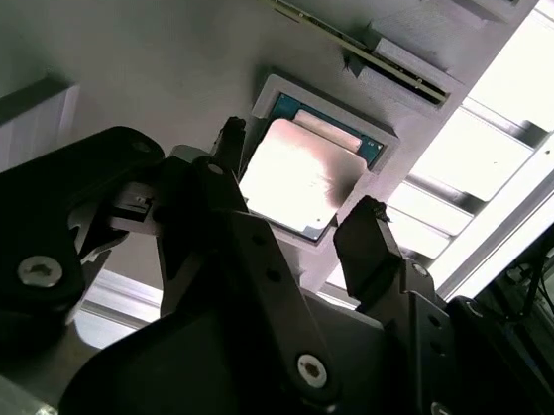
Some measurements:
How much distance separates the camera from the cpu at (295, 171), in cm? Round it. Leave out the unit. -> 16
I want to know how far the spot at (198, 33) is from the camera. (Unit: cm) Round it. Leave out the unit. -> 15
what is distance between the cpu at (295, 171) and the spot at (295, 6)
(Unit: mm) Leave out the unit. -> 61
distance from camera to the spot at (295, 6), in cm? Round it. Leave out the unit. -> 14
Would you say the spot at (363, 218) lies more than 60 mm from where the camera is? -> yes
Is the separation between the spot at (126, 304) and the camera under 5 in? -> no
